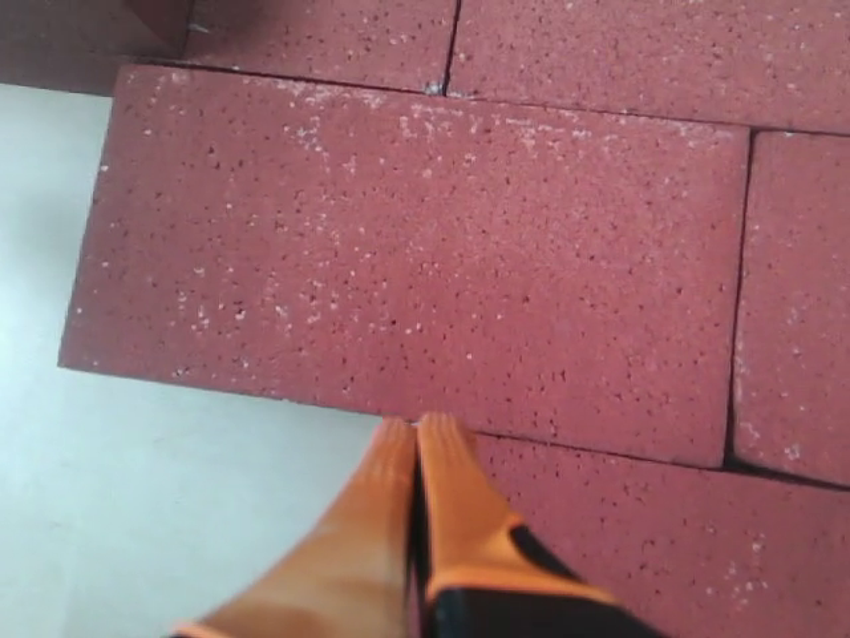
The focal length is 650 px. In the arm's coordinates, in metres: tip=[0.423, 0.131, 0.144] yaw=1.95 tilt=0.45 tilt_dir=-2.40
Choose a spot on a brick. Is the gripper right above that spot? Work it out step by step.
Brick: at (518, 269)
Spot straight below the gripper: (469, 402)
Gap right in the image ≈ 0.017 m
Gap up in the image ≈ 0.048 m
Image right, in the arm's axes = (cos(yaw), sin(yaw)) = (cos(1.95), sin(1.95)) = (-0.370, 0.929)
Image up, in the arm's axes = (-sin(yaw), cos(yaw)) = (-0.929, -0.370)
Move = gap right · image right + gap up · image up = 0.017 · (-0.370, 0.929) + 0.048 · (-0.929, -0.370) = (-0.051, -0.002) m
Goal = tip + move = (0.423, 0.131) + (-0.051, -0.002) = (0.372, 0.129) m
Length of the move = √((-0.051)² + (-0.002)²) = 0.051 m
Lined up (within 0.02 m)? 0.051 ≥ 0.02, so no
